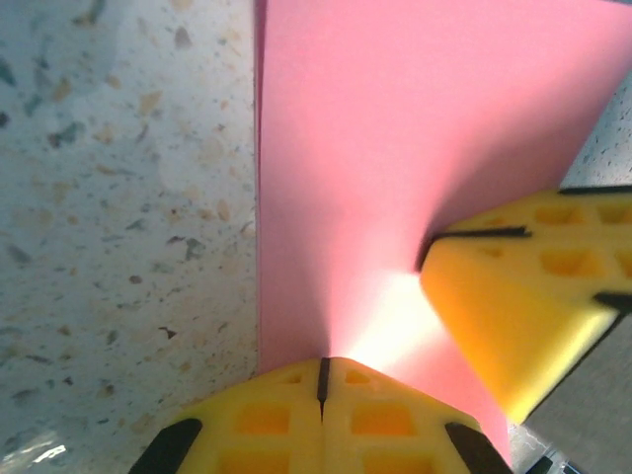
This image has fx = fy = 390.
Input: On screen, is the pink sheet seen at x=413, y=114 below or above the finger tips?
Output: The pink sheet seen at x=413, y=114 appears above the finger tips in the camera image.
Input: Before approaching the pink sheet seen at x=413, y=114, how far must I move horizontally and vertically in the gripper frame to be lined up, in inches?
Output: Move 0.7 inches to the right and 2.4 inches up.
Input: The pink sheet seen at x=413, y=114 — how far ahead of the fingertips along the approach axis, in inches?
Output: 0.4 inches ahead.
